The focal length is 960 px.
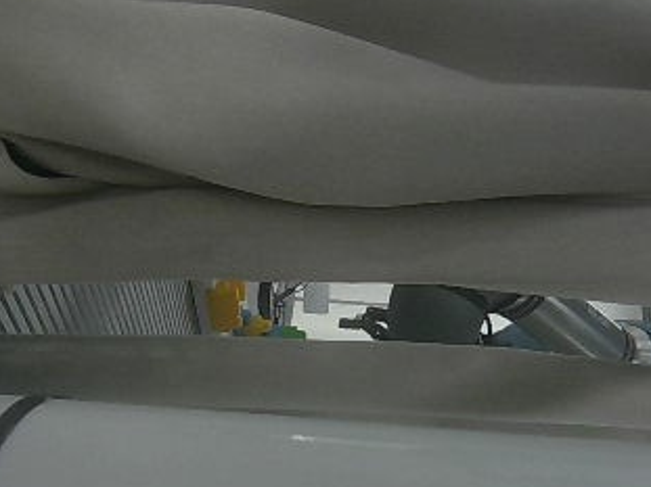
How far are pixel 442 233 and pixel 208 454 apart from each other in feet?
1.214

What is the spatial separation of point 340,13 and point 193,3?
9.8cm

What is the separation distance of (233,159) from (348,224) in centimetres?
9.2

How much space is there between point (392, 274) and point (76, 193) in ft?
0.730

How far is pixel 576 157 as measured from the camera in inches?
24.70

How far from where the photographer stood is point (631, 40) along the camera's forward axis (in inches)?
26.53

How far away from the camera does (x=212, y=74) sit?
58.7 cm

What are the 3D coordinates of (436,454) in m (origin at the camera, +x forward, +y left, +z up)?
(0.305, -0.035, -0.067)

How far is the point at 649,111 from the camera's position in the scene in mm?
641

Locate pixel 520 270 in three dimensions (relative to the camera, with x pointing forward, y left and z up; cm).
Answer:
(65.5, -13.1, -1.9)

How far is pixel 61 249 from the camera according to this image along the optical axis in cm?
63.4

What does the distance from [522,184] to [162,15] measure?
0.248 m

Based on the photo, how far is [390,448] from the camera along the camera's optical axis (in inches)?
12.07

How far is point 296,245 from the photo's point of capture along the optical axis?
637 mm

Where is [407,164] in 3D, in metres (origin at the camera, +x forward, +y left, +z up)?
(0.608, -0.051, 0.049)

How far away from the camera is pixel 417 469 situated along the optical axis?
0.975 ft

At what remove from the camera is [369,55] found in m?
0.629
